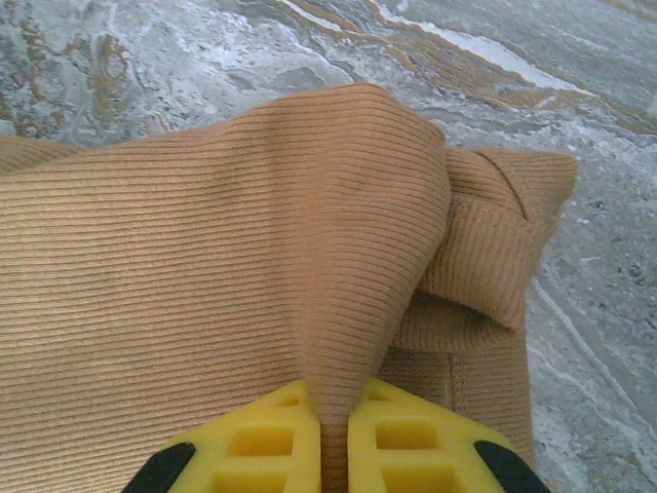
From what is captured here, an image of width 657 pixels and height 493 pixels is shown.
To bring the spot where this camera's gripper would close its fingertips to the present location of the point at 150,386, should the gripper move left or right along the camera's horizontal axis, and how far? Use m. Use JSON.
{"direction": "left", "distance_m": 0.043}

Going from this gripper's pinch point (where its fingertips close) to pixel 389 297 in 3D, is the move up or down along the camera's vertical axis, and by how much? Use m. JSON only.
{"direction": "up", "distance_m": 0.026}

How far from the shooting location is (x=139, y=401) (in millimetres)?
93

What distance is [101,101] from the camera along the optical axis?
0.134 meters

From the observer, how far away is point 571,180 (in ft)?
0.367

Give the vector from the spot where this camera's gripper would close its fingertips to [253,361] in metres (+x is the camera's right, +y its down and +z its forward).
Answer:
(-0.020, -0.008, 0.003)

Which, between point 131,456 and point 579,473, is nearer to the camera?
point 131,456

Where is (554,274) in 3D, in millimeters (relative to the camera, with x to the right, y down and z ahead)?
(67, 8, 119)

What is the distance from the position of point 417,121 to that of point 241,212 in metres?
0.046

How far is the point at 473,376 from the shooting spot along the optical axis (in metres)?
0.106

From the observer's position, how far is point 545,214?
0.106m

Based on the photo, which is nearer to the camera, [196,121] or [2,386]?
[2,386]

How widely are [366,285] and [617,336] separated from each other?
0.291 feet

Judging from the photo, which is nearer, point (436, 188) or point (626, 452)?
point (436, 188)

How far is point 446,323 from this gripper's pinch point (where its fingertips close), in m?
0.033

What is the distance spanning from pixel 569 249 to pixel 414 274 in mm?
66

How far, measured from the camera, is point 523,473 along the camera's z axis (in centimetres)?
5.5

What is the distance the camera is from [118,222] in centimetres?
9.3

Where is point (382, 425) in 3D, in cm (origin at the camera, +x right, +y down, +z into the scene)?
(0.9, 3.1, 7.0)

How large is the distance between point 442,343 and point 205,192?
6.8 cm

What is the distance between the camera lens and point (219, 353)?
0.313 ft

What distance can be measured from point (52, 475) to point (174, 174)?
7.4cm

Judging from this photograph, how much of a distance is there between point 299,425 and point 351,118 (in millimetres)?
63

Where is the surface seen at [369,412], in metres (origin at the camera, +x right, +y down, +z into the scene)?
(0.007, 0.030, 0.073)

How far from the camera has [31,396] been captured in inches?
3.59
